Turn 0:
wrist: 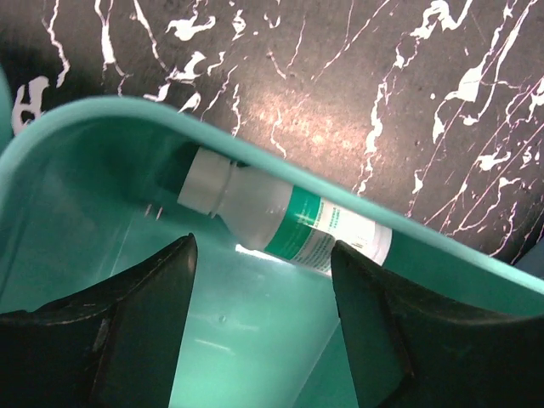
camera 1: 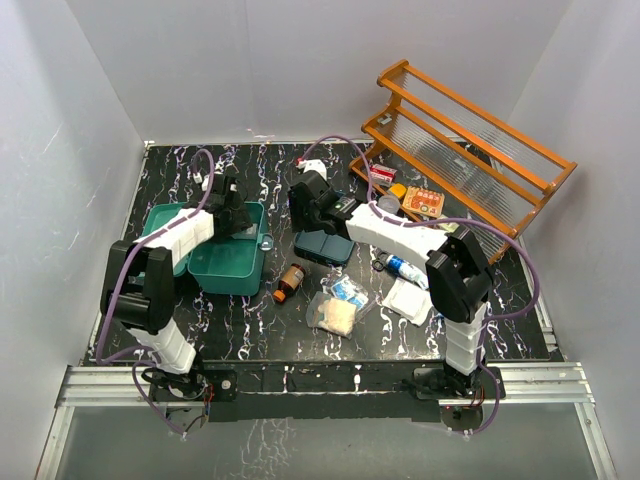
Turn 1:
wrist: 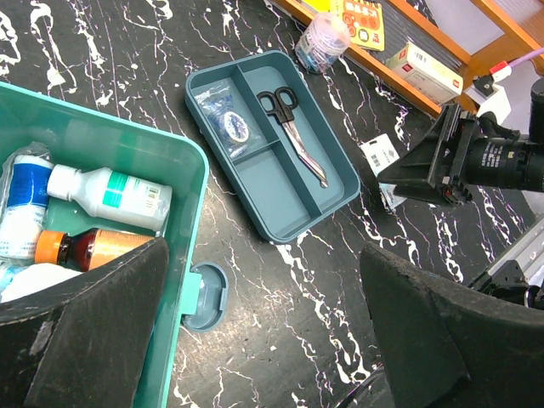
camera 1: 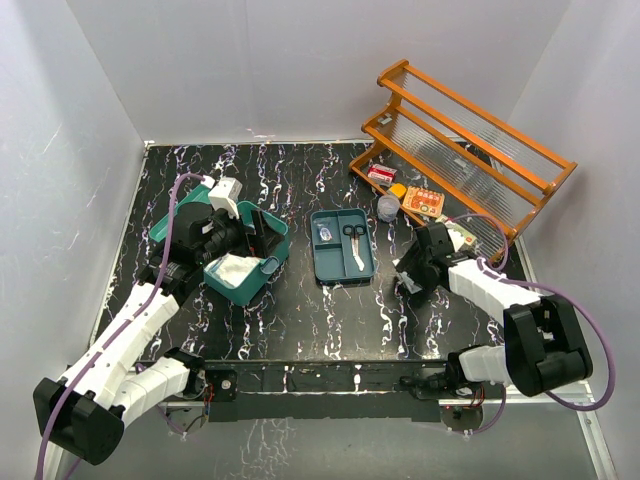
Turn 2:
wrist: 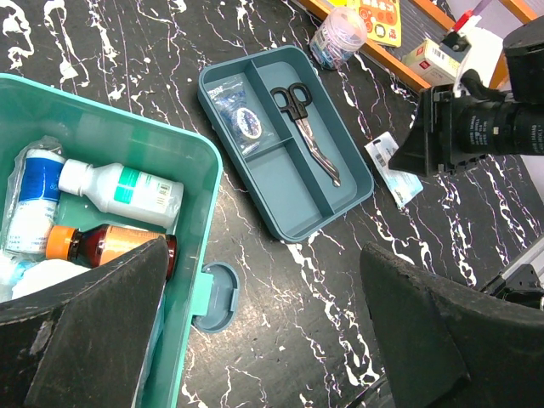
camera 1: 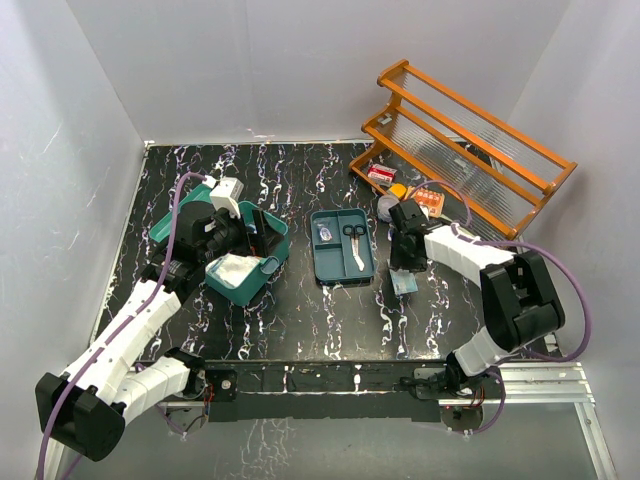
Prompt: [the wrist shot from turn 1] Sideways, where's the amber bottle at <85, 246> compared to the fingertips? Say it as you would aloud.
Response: Fourteen centimetres left.

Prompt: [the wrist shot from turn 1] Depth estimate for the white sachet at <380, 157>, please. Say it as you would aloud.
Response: Forty-nine centimetres.

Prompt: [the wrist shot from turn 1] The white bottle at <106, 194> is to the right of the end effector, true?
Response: No.

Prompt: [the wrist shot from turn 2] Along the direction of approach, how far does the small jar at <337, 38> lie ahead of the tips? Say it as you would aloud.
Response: Thirty-six centimetres.

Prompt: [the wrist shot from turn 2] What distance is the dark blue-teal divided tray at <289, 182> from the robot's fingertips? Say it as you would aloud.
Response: Twenty-six centimetres.

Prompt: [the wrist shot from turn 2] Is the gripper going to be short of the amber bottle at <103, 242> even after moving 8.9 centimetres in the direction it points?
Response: No.

